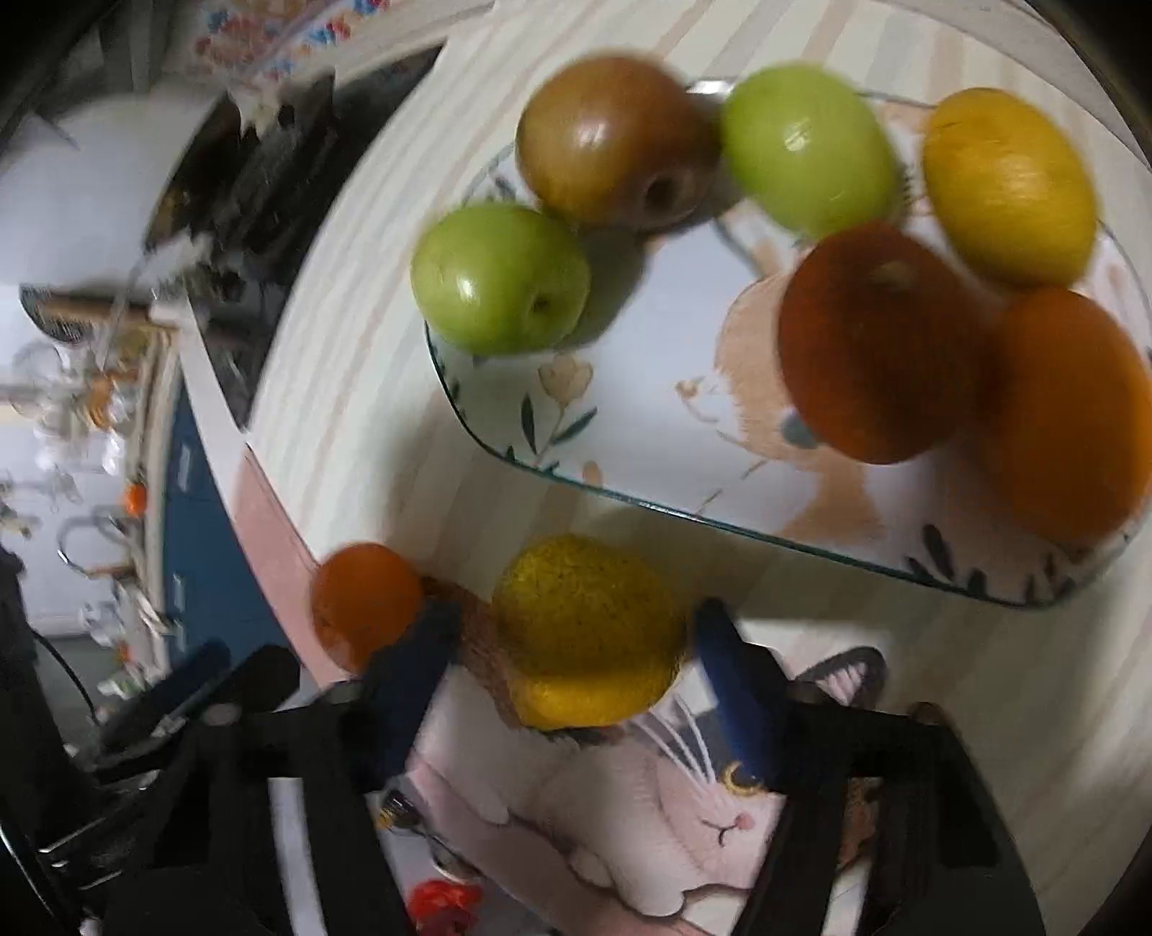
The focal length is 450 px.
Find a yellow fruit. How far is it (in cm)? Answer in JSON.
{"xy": [590, 628], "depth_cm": 9.9}
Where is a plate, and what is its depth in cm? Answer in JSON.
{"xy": [662, 407], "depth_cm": 13.2}
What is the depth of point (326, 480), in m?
0.234
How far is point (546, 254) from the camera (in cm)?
10.6
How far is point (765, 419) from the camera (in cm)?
11.7
